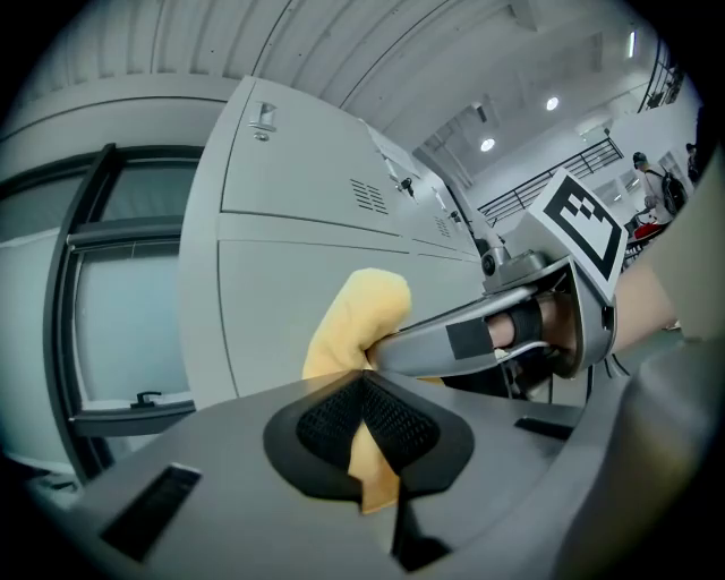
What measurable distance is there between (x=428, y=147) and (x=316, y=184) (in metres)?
5.61

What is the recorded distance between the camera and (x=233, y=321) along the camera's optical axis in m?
0.11

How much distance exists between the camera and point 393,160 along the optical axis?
0.41 metres

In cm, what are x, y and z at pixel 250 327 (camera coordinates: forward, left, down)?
(11.2, 8.1, 3.0)

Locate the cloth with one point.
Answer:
(357, 329)

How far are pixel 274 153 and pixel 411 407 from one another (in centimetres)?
28.3

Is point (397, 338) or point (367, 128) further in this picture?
point (367, 128)

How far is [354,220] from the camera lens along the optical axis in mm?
222

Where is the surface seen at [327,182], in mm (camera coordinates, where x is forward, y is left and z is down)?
(215, 46, -145)

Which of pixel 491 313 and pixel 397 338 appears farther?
pixel 397 338

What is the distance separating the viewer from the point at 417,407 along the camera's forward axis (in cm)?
6.1

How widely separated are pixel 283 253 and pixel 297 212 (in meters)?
0.05

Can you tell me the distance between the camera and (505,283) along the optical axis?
10.9 centimetres

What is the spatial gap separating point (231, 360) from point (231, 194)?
147mm

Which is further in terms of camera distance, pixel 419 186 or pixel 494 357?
pixel 419 186

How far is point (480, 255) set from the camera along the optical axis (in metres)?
1.26

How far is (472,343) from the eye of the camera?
7.6 centimetres

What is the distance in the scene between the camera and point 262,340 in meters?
0.12
